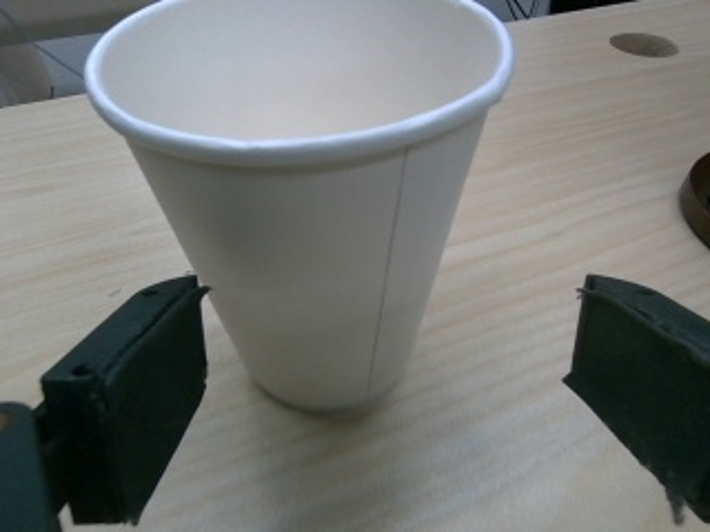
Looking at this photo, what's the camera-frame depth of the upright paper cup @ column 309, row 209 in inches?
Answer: 3.4 inches
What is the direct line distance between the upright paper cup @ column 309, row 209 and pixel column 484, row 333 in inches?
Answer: 4.7 inches
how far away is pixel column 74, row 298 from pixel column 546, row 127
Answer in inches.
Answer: 10.6 inches
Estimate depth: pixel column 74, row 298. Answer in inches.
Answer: 7.8 inches
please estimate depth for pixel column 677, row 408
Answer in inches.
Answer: 2.9 inches
